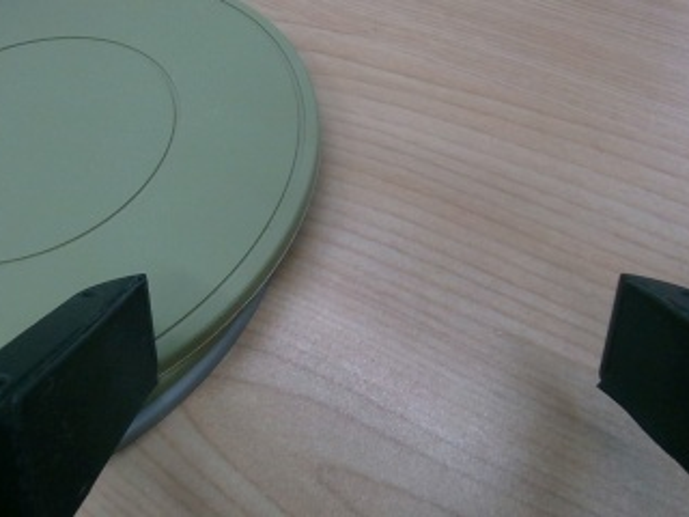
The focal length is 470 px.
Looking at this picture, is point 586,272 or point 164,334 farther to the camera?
point 586,272

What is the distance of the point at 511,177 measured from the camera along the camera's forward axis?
0.14 metres

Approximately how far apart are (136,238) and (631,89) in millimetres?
158

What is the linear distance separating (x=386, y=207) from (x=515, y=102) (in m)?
0.06

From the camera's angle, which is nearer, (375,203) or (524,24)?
(375,203)

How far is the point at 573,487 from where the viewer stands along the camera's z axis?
3.83 inches

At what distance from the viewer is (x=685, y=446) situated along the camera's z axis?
7.0 centimetres

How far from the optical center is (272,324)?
115 mm

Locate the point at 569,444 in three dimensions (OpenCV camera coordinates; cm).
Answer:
(4.9, 4.0, 10.2)

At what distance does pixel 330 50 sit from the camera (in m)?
0.16

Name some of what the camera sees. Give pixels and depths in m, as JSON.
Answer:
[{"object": "plate", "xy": [44, 138], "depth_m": 0.109}]

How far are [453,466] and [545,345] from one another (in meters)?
0.04

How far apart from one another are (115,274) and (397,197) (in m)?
0.08

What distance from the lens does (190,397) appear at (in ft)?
0.35

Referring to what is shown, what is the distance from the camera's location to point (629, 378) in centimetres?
8.0

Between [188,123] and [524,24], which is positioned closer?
[188,123]

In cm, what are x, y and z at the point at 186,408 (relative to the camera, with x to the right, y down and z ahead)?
(-3.6, 3.4, 10.6)

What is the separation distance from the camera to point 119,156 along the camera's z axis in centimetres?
10.5
